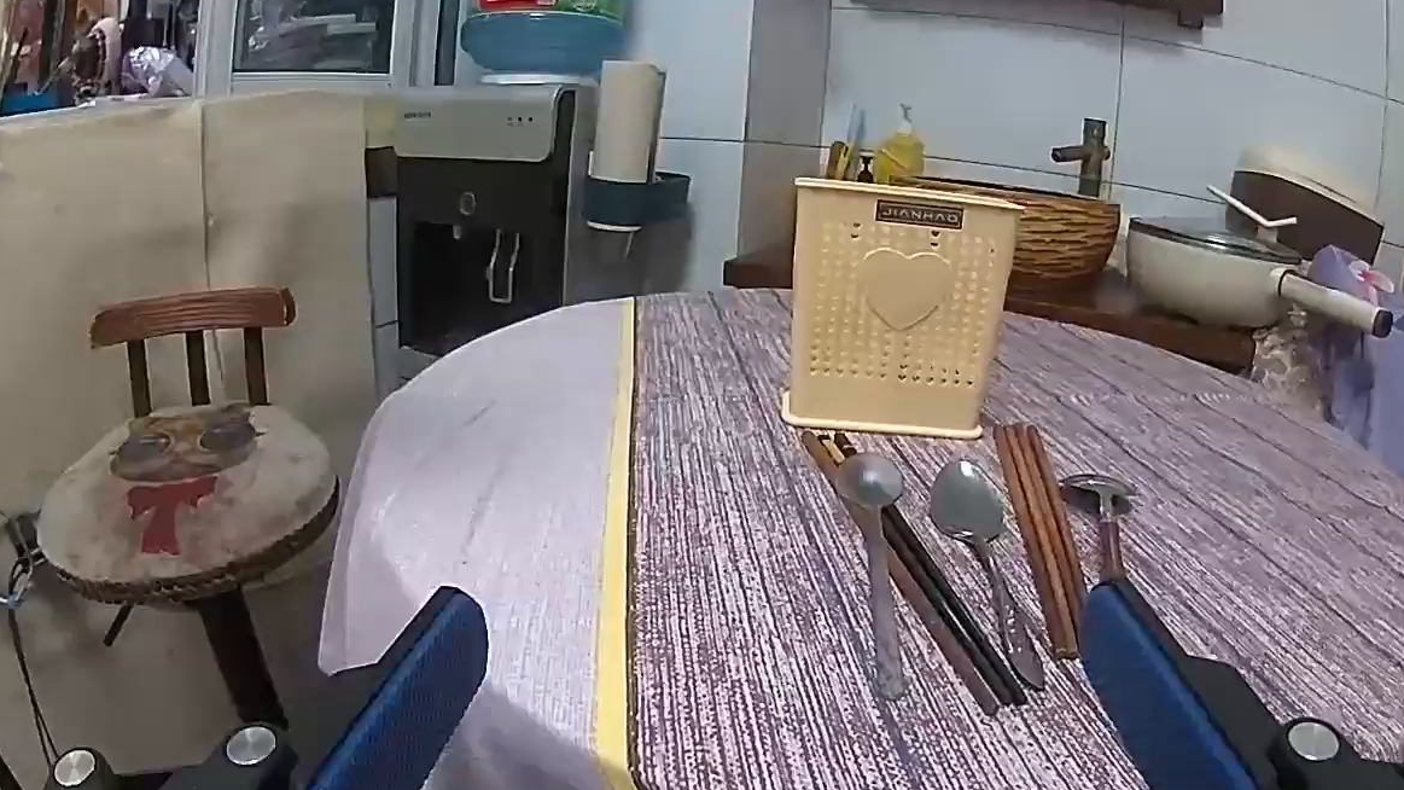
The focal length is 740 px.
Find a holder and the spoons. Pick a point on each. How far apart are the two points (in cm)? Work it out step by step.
Holder: at (901, 303), depth ≈ 44.8 cm
Spoons: at (875, 534), depth ≈ 33.8 cm
Gap in the image plane ≈ 12.2 cm
Depth gap = 44.8 - 33.8 = 11.0 cm
Total distance = √(gap in the image plane² + depth gap²) = √(12.2² + 11.0²) = 16.4 cm
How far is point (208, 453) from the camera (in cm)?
54.1
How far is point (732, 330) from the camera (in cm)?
68.1
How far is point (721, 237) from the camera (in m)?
1.168
